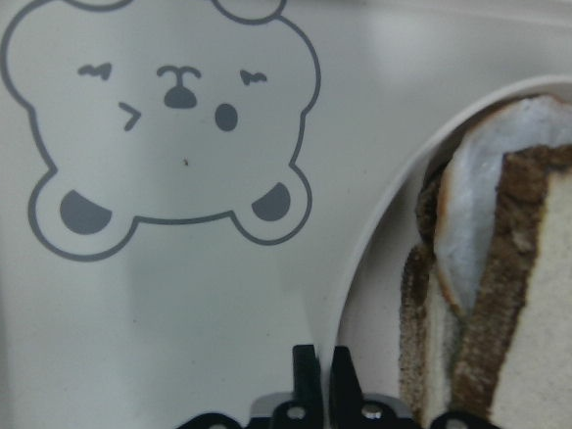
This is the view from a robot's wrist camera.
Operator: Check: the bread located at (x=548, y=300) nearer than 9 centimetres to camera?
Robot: No
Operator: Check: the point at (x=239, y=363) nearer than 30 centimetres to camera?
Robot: Yes
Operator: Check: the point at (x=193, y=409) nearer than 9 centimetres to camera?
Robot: No
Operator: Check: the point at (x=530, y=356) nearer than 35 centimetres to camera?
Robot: Yes
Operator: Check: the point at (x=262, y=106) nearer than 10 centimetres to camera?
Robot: No
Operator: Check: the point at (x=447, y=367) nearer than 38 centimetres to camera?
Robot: Yes
